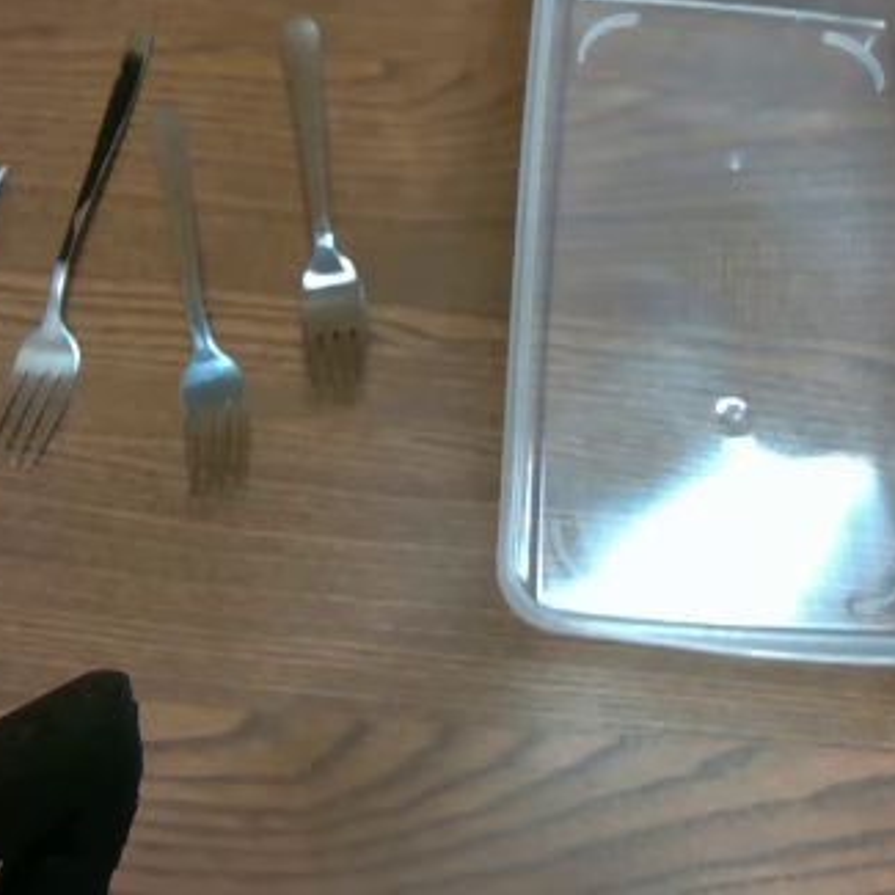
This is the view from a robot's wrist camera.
is the metal fork near column 334, row 298 left of the jaws
Write 1 for yes and 0 for no. -> 1
Test item: indicate whether the metal handle near column 304, row 45 is located left or right of the gripper. -> The answer is left.
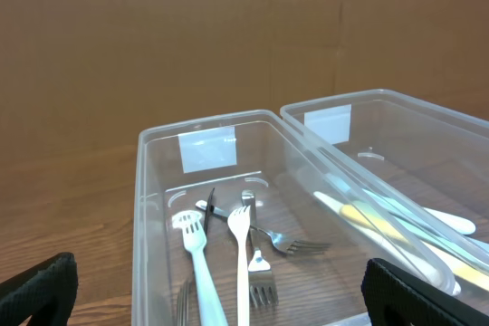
is the white plastic fork near column 237, row 221 left of the jaws
Write 1 for yes and 0 for no. -> 0
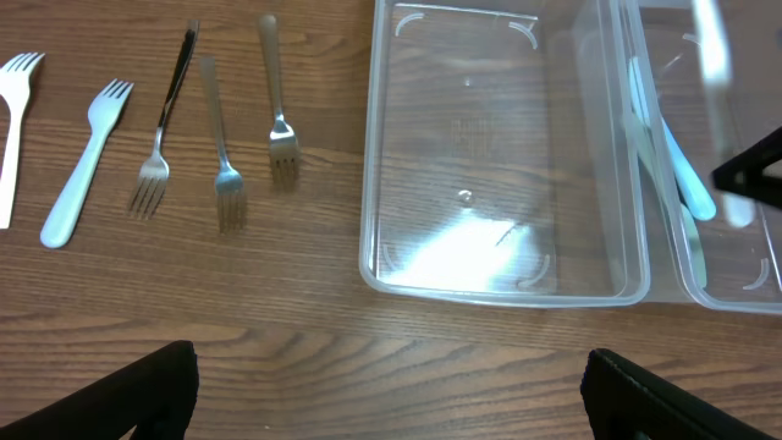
is the metal handle near column 266, row 22 left of the jaws
Write 1 for yes and 0 for no. -> 1
